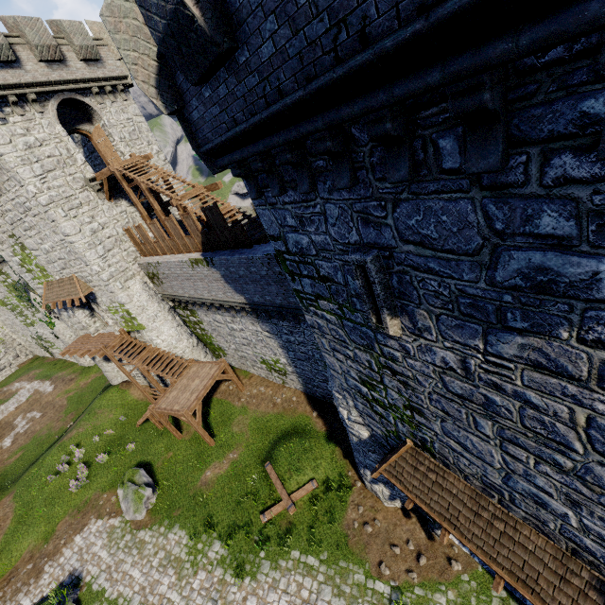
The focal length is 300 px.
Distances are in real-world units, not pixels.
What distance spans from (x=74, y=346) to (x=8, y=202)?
11040 mm

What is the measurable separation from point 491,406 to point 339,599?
1066cm

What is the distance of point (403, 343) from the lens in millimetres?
6051

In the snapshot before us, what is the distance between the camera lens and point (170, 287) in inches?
778

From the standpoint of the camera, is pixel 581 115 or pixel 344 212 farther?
pixel 344 212

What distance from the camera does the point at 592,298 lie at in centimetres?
303

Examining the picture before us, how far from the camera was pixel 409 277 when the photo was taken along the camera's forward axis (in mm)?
4824

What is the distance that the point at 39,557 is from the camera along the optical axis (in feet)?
55.2

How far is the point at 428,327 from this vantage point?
5176 millimetres

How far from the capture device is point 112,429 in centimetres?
2319

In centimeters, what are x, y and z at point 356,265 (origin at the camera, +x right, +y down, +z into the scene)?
(97, -67, 541)

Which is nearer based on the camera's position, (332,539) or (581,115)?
(581,115)

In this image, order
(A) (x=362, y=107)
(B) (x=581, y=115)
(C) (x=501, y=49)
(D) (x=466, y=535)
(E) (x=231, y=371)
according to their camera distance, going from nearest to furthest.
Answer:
(C) (x=501, y=49) → (B) (x=581, y=115) → (A) (x=362, y=107) → (D) (x=466, y=535) → (E) (x=231, y=371)

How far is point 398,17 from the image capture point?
8.11 ft

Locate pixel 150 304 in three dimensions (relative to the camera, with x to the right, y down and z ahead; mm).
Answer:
(-10306, 161, 20547)

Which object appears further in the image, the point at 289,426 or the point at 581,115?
the point at 289,426

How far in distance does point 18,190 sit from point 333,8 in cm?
2122

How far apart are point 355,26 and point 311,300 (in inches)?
235

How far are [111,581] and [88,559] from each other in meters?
2.46

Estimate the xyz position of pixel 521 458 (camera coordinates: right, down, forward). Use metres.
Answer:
(3.85, 2.76, 5.33)

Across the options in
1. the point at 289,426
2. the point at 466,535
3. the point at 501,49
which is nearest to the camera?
the point at 501,49

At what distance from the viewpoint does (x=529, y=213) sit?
301 centimetres

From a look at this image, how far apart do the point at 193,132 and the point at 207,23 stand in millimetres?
3094
